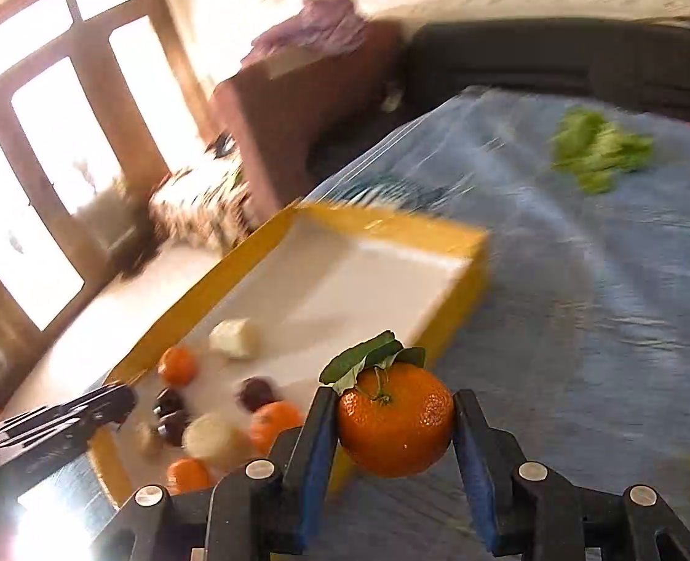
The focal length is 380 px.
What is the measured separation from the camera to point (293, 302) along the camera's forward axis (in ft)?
1.146

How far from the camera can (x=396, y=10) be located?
5.140 feet

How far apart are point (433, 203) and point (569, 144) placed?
7.90 inches

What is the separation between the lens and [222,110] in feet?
4.183

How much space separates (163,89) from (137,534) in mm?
3514

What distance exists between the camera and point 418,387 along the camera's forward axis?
106 millimetres

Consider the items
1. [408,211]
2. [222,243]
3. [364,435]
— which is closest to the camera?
[364,435]

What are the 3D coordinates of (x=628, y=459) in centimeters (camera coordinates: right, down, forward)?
(15.5, 10.0, 14.8)

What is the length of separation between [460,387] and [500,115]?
1.532 feet

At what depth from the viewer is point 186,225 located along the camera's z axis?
87.97 inches

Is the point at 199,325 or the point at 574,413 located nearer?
the point at 574,413

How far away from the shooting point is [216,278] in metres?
0.373

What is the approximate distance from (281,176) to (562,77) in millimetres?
1139

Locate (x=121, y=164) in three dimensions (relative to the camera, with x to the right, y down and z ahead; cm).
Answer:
(-184.9, -95.3, 259.9)

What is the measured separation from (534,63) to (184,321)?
1441mm

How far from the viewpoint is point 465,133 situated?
50.4 cm

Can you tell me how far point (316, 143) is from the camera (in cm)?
145.9

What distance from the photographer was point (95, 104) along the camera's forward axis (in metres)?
2.269

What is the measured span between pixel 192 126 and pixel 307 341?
10.977ft

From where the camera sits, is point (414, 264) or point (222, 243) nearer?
point (414, 264)

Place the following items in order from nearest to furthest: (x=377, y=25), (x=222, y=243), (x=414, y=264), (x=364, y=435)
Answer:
(x=364, y=435) → (x=414, y=264) → (x=377, y=25) → (x=222, y=243)

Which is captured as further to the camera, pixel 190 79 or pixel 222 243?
pixel 190 79

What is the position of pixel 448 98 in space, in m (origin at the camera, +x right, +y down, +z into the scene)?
(0.417, -0.780, 1.426)
